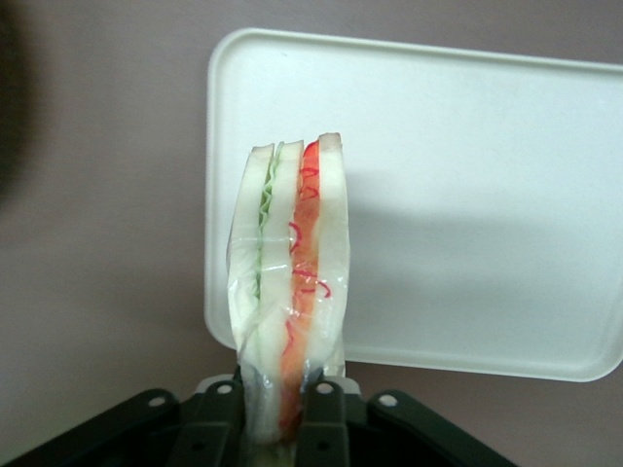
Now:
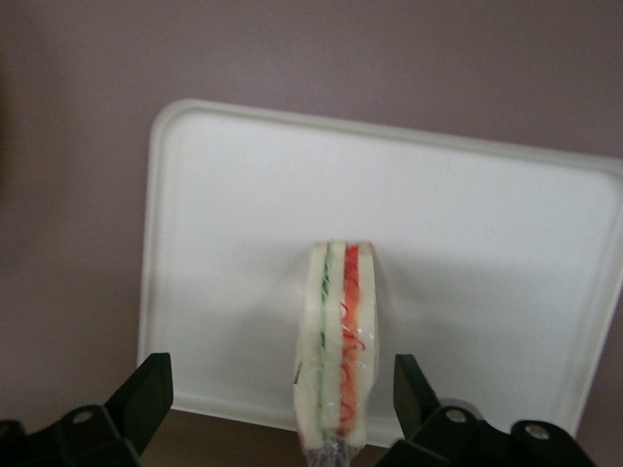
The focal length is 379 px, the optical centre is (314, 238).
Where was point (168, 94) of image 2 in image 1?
[221, 23]
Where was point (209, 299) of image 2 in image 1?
hidden
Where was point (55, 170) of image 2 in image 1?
[103, 114]
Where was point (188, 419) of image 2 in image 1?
hidden
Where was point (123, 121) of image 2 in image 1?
[173, 55]
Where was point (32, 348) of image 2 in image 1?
[94, 300]
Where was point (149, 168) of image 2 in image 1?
[204, 106]
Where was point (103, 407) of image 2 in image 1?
on the gripper
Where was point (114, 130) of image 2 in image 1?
[164, 66]
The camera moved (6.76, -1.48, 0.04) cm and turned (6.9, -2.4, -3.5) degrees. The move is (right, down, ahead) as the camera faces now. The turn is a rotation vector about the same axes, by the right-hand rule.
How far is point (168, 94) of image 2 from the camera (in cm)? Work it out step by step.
Same point in image 1: (221, 23)
Lens distortion: small
Without the rotation = (221, 23) rotated by (-6.9, 2.4, 3.5) degrees = (254, 77)
Shift in x = 254 - 168 = 86 px
Pixels from centre = 254 - 314 = -60 px
Depth = (focal length * move right - pixels from centre * move ahead) / shift = (379 * 6.76 - (-60) * 0.04) / 86 = (2562.04 - (-2.4)) / 86 = 2564.44 / 86 = 29.8 cm
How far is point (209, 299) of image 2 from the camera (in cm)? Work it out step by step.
Same point in image 1: hidden, so can't triangulate
Depth: about 32.4 cm
